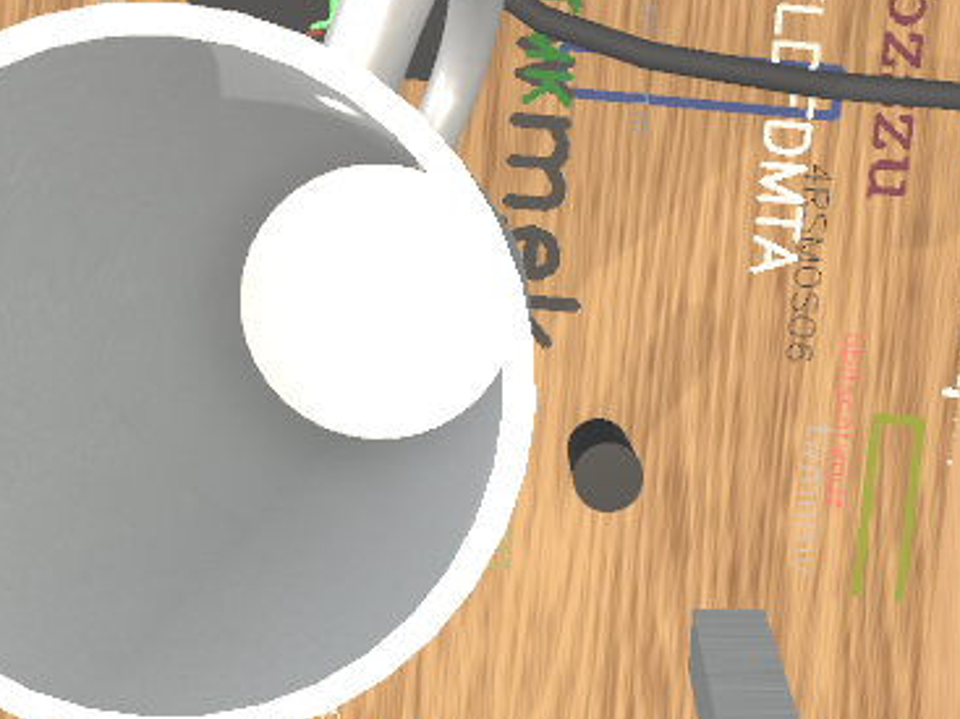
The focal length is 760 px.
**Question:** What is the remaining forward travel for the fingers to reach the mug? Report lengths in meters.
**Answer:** 0.035 m

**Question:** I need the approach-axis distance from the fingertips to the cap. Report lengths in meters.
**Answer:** 0.041 m

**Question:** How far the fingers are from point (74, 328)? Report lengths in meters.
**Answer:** 0.084 m

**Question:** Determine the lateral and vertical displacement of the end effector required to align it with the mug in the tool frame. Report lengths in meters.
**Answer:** 0.064 m to the left, then 0.036 m up

